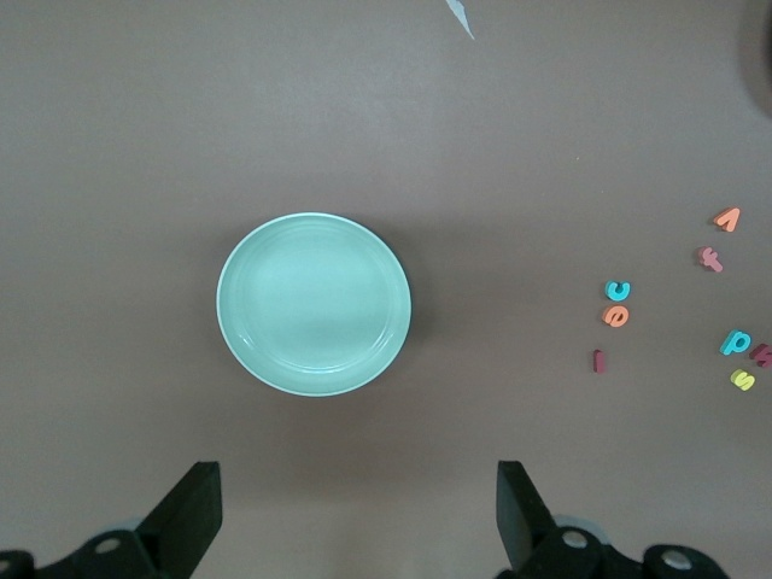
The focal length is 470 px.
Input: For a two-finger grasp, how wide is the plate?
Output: It measures about 197 mm.
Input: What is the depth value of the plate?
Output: 495 mm, roughly.
